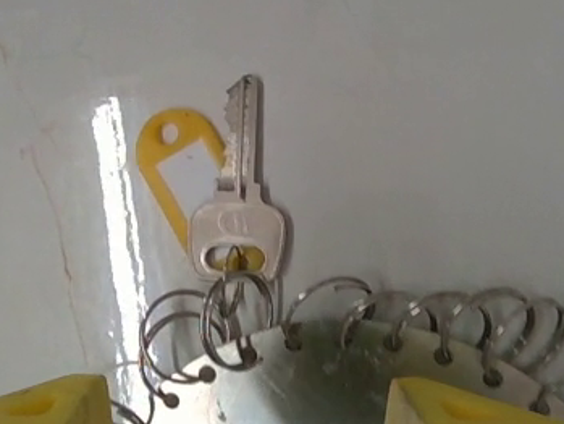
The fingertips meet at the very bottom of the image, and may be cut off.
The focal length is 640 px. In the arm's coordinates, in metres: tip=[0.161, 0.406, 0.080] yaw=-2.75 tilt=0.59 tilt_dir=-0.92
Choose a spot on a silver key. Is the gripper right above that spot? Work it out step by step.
Silver key: at (236, 219)
Spot straight below the gripper: (290, 342)
Error right in the image ≈ -0.014 m
Error up in the image ≈ 0.029 m
Image right, in the arm's axes = (cos(yaw), sin(yaw)) = (cos(-2.75), sin(-2.75)) = (-0.924, -0.382)
Image up, in the arm's axes = (-sin(yaw), cos(yaw)) = (0.382, -0.924)
Move = error right × image right + error up × image up = -0.014 × (-0.924, -0.382) + 0.029 × (0.382, -0.924) = (0.024, -0.021) m
Goal = tip + move = (0.161, 0.406) + (0.024, -0.021) = (0.185, 0.385) m
Length of the move = √(0.024² + (-0.021)²) = 0.032 m
Lined up (within 0.02 m)? 0.032 ≥ 0.02, so no
